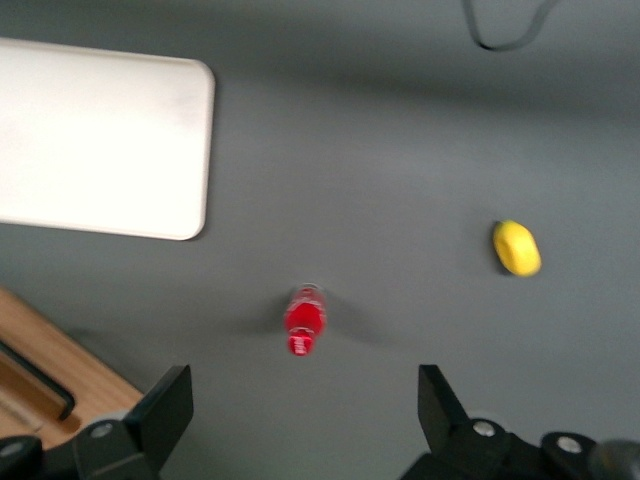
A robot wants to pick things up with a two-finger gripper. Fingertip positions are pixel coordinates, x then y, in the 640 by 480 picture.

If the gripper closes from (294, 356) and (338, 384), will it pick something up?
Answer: No

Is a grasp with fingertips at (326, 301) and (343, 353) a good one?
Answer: No

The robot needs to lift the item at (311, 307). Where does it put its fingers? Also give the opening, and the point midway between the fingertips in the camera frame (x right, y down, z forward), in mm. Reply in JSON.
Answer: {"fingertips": [[278, 321], [323, 350]], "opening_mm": 64, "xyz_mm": [-28, 114, 462]}

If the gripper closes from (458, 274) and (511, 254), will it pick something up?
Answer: No

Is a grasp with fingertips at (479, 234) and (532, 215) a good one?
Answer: No

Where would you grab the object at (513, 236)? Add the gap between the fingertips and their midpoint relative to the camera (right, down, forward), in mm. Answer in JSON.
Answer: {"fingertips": [[500, 270], [526, 226]], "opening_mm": 78, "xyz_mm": [289, 13, 587]}

